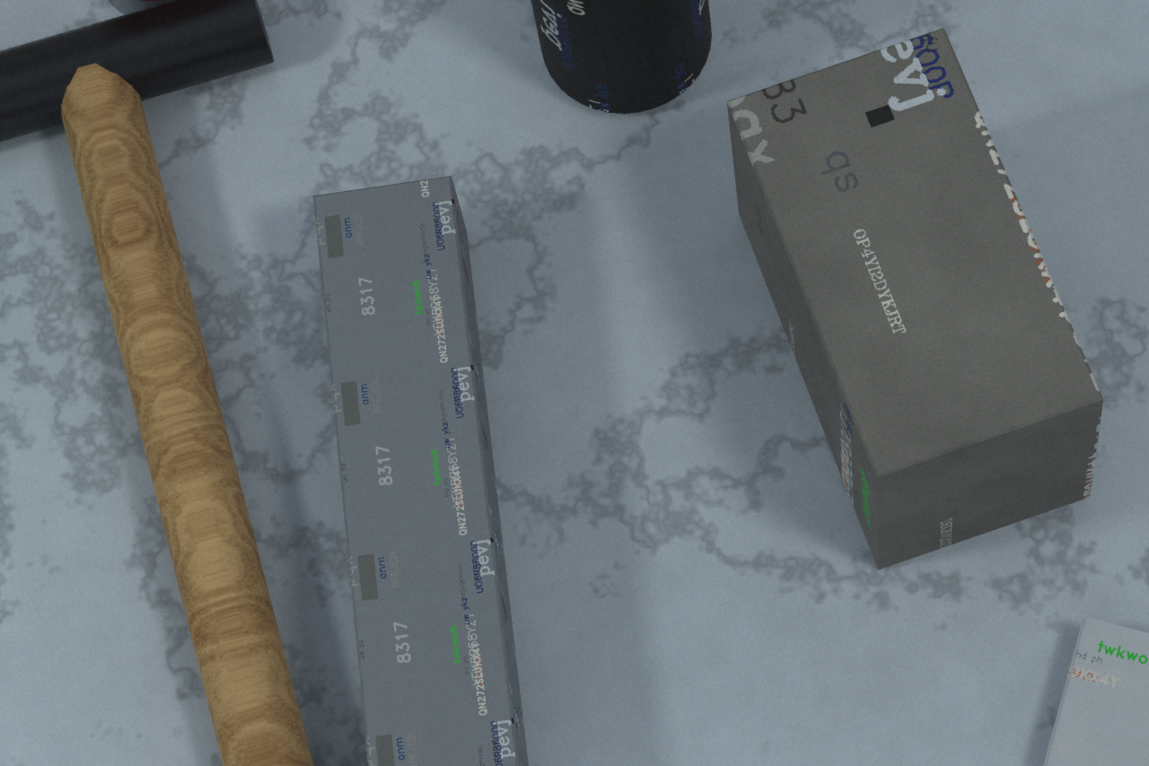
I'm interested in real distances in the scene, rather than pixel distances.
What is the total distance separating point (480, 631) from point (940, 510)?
0.134 metres

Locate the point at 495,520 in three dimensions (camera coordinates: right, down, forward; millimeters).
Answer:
(-23, 40, 1005)

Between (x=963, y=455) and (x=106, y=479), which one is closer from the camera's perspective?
(x=963, y=455)

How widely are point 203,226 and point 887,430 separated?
0.245 meters

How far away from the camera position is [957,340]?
3.133 ft

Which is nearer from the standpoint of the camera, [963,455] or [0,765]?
[963,455]

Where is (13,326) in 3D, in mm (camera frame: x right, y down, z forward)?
(-172, -17, 1068)

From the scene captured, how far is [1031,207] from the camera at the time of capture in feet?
3.454

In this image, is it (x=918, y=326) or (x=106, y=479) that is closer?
(x=918, y=326)

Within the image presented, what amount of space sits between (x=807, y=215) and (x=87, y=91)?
9.36 inches

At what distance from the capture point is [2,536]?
1041mm

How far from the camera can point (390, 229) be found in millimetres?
1023

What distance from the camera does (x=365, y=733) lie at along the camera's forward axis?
965mm

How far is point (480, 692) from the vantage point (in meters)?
0.966

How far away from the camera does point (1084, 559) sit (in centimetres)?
100.9

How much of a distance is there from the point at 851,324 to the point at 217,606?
0.655ft

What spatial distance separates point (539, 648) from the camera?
1.013 meters

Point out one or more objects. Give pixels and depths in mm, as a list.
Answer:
- box (914,299): 961 mm
